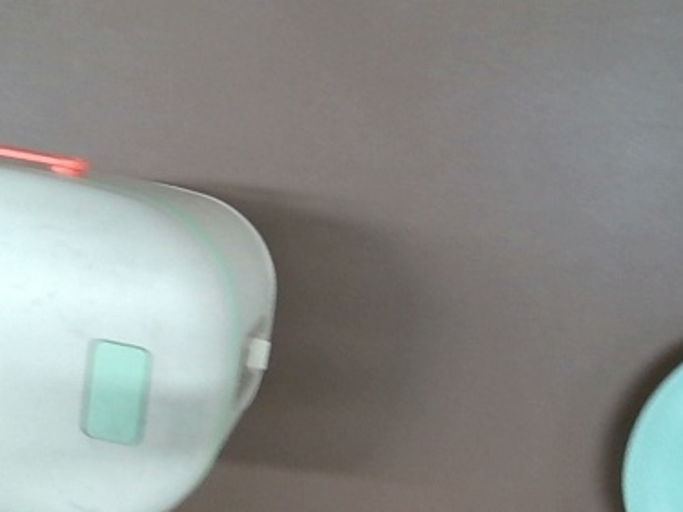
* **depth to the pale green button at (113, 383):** 299 millimetres
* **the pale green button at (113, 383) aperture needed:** 25 millimetres
